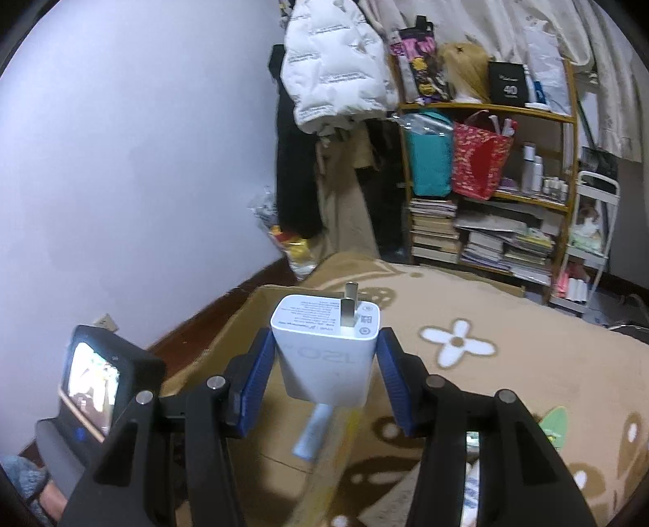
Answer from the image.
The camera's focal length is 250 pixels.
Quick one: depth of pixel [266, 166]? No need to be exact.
1119 millimetres
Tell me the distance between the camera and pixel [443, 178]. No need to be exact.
818 millimetres
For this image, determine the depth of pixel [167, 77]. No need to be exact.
663 millimetres
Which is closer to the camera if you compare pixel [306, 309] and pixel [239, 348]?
pixel [306, 309]
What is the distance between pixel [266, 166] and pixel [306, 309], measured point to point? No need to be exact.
1139 millimetres
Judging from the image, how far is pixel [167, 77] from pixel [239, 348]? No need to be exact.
1078 millimetres
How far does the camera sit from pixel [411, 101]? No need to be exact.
776 millimetres
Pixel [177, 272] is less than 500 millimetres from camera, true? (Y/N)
N
